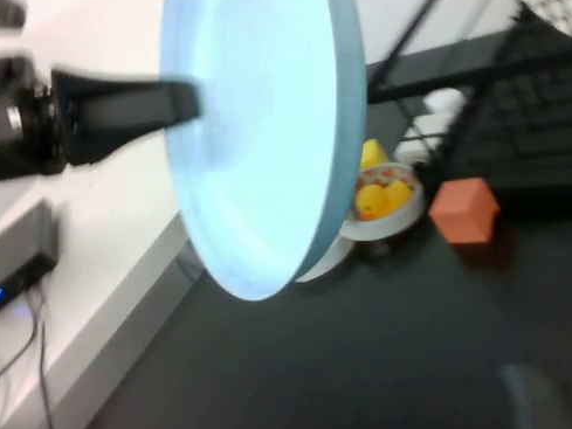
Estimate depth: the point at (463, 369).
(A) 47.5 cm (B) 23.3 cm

(A) 47.5 cm

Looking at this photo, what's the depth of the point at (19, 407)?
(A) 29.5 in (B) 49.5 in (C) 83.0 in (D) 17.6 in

(A) 29.5 in

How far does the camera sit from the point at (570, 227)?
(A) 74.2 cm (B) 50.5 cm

(B) 50.5 cm

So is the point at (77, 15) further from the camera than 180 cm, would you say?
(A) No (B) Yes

(A) No

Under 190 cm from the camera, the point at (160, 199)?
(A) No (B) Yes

(B) Yes

